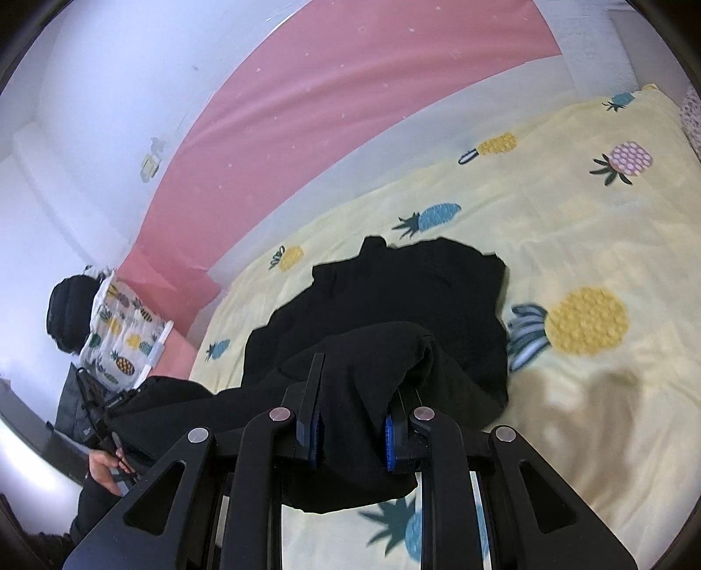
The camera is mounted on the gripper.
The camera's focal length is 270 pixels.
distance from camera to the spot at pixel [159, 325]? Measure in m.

1.040 m

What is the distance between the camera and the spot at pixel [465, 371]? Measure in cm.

28.9 cm

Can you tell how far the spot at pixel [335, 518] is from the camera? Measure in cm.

26.0 cm

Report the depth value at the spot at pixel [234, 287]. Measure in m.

1.129 m

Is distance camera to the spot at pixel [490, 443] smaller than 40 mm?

no

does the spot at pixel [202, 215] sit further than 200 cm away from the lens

no

